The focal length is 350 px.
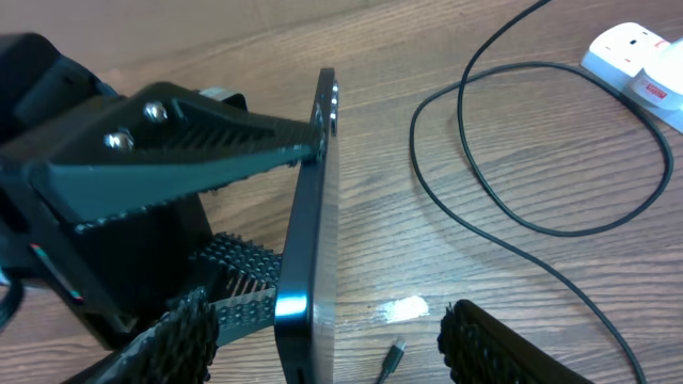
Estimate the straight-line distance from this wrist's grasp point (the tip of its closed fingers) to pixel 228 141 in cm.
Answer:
6.8

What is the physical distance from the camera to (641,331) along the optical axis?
28.5 centimetres

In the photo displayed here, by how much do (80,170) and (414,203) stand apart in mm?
306

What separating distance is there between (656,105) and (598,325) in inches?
8.53

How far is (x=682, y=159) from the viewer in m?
0.331

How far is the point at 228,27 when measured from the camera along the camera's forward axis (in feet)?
1.577

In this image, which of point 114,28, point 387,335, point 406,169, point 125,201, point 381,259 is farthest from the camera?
point 114,28

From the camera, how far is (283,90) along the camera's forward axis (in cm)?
44.6

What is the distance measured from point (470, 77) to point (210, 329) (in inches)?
15.97

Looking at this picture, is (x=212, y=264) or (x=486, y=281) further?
(x=486, y=281)

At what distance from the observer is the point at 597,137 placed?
35.3cm

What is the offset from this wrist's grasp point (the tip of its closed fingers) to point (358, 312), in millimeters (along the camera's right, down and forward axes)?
(19, 80, 233)

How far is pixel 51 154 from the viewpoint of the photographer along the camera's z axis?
9.2 centimetres

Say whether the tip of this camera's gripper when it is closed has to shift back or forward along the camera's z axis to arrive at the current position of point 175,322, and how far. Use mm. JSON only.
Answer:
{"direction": "back", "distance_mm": 20}

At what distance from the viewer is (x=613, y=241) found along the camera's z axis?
31.4 cm

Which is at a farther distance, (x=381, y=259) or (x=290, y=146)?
(x=381, y=259)

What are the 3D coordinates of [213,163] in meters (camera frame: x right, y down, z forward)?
(-0.036, -0.008, 0.101)

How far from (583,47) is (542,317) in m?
0.311

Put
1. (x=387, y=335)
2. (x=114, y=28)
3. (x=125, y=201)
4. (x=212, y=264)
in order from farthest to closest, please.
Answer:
(x=114, y=28) → (x=387, y=335) → (x=212, y=264) → (x=125, y=201)

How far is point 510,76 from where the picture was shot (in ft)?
1.306

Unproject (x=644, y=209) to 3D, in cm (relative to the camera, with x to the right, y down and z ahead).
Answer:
(28.5, 1.7, 31.9)

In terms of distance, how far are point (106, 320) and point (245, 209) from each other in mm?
256

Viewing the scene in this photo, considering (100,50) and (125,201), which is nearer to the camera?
(125,201)

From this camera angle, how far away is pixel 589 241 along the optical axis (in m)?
0.317

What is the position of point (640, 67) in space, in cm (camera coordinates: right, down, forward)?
(30.3, -12.4, 34.4)

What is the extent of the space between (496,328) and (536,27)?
0.461 meters

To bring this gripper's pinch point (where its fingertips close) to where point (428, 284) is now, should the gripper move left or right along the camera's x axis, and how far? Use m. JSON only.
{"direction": "right", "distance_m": 0.085}
